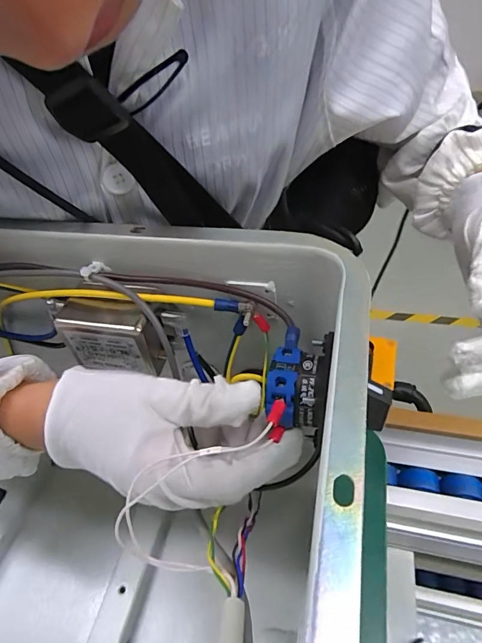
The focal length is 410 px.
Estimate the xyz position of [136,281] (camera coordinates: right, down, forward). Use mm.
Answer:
(-65, -25, 254)

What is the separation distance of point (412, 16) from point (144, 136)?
0.168 metres

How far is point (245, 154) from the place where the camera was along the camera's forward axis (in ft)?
0.812

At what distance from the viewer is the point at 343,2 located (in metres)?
0.228

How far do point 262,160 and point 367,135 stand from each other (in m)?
0.096

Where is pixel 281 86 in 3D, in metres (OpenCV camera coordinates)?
(0.023, -0.132, 0.228)

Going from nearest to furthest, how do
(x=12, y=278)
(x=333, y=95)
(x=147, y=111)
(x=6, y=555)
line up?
(x=147, y=111) → (x=333, y=95) → (x=12, y=278) → (x=6, y=555)

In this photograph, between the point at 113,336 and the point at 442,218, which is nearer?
the point at 113,336

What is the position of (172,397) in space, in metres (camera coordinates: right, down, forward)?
(-0.036, 0.040, 0.213)

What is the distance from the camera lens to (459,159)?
281 millimetres

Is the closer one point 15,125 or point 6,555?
point 15,125

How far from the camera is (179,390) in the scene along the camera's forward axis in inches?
8.45

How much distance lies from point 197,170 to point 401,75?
0.442 ft

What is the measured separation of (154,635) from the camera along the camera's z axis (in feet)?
0.969

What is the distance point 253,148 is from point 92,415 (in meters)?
0.180

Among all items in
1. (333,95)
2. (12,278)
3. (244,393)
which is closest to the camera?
(244,393)

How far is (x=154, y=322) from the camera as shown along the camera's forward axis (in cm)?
25.3

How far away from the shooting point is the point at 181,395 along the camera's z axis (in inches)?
8.37

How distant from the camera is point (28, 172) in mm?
232

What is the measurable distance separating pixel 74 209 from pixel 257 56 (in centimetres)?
13.8

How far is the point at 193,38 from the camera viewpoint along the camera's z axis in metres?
0.202

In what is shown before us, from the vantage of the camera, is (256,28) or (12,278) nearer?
(256,28)

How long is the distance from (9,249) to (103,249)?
7.3cm
